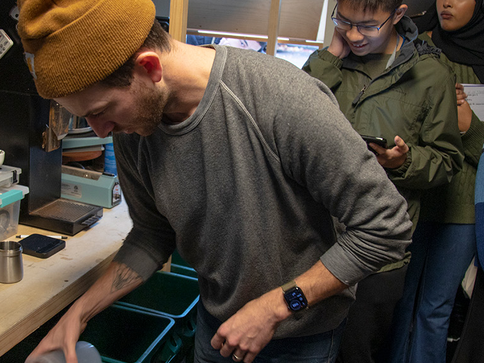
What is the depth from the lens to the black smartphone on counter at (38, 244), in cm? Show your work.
Opposite edges: (21, 239), (61, 250)
Physical size across the view ≈ 11.8 cm
Apparent size = √((61 − 21)² + (250 − 239)²) = 41 px
Focal length ≈ 600 px
Distance = focal length × physical size ÷ apparent size = 600 × 11.8 ÷ 41 = 172.7 cm
